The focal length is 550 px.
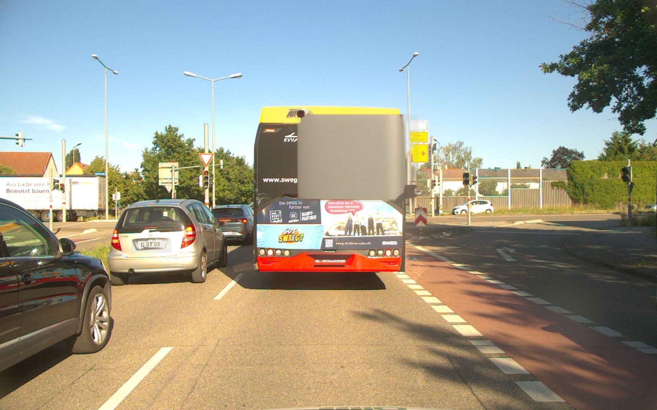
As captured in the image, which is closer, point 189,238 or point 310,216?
point 310,216

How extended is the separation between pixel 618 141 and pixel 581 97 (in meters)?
70.8

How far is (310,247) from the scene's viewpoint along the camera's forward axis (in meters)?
9.03

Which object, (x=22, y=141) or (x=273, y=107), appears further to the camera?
(x=22, y=141)

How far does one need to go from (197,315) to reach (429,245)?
13.3m

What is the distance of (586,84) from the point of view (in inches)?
550

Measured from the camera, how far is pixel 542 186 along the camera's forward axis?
66108mm

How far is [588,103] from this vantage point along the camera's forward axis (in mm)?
14703

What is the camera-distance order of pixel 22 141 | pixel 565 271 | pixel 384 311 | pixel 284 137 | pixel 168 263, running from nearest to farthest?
pixel 384 311 → pixel 284 137 → pixel 168 263 → pixel 565 271 → pixel 22 141

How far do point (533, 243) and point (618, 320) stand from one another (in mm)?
13678

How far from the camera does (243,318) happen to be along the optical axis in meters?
7.15

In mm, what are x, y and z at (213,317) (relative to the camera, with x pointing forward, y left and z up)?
(7335, 1606, -1467)

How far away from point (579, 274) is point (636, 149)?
239 feet

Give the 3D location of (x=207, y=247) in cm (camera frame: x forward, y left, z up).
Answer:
(1103, 253, -87)

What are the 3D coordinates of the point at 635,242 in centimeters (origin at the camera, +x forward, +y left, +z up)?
(1868, -1019, -132)

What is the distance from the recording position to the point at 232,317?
7.36 meters

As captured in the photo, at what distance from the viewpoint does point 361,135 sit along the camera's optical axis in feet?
29.5

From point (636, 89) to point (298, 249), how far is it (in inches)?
422

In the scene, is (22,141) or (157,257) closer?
(157,257)

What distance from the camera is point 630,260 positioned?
13.5 meters

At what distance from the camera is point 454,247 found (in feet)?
62.4

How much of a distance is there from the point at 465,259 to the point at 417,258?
129cm

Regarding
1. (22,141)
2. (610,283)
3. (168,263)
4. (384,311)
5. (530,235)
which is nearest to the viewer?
(384,311)
